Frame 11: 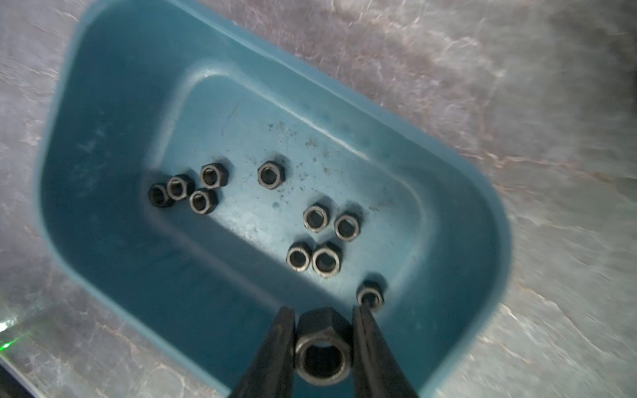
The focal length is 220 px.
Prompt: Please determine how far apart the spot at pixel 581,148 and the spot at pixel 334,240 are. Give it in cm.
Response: 16.6 cm

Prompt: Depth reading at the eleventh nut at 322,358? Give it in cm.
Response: 8.7 cm

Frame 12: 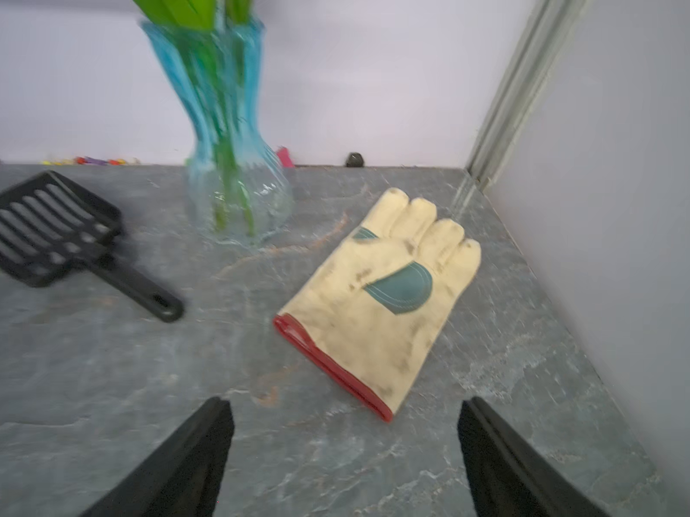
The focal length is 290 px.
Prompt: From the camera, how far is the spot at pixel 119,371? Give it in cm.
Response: 23.2 cm

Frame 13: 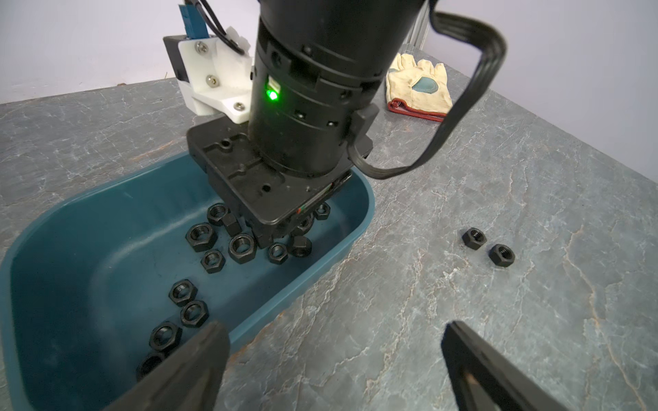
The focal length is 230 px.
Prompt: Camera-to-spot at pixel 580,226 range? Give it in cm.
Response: 30.7 cm

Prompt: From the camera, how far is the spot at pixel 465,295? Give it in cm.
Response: 23.3 cm

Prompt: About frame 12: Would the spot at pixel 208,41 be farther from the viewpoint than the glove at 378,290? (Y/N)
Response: N

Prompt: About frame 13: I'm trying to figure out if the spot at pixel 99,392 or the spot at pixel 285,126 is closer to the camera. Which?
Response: the spot at pixel 285,126

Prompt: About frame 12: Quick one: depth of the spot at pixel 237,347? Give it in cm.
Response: 25.4 cm

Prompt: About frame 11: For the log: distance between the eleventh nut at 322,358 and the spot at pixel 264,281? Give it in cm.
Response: 10.6 cm

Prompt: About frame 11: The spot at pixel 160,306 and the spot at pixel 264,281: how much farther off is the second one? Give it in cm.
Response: 3.5 cm

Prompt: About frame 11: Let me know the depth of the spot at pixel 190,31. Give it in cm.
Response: 13.3 cm

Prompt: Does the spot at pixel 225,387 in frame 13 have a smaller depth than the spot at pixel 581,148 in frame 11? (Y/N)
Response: N

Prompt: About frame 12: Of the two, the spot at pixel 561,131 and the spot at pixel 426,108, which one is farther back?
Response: the spot at pixel 426,108

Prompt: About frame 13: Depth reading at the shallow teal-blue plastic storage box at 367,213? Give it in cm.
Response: 19.6 cm

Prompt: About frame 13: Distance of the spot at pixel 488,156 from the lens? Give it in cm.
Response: 38.1 cm

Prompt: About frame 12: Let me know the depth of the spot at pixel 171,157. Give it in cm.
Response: 39.4 cm

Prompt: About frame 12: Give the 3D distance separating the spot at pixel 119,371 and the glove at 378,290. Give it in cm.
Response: 22.8 cm

